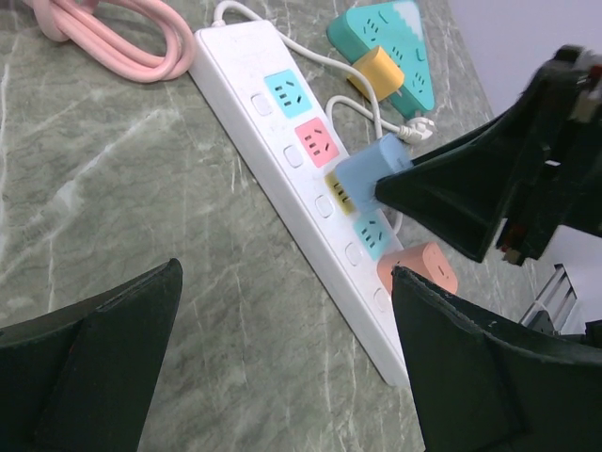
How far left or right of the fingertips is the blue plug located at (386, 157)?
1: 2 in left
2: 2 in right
2: 2 in right
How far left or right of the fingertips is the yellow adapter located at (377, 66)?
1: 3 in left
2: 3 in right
2: 3 in right
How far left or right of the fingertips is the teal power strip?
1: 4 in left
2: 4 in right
2: 4 in right
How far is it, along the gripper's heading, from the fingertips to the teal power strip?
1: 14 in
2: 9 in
1: 14 in
